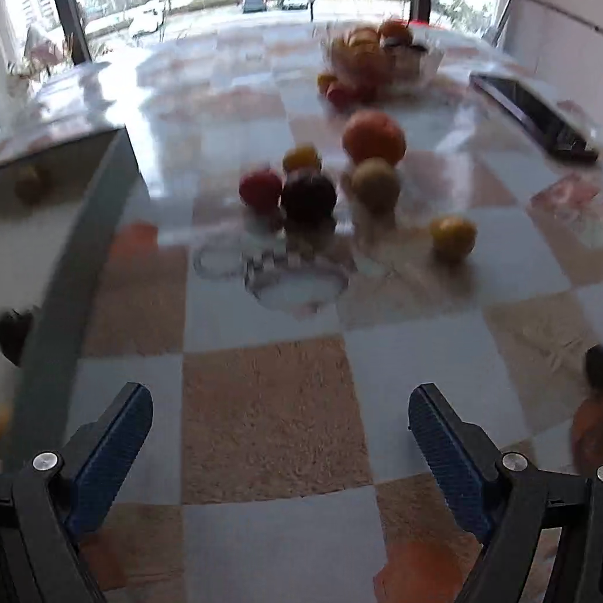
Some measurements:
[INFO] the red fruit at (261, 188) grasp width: 2 centimeters.
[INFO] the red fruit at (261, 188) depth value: 18 centimeters.
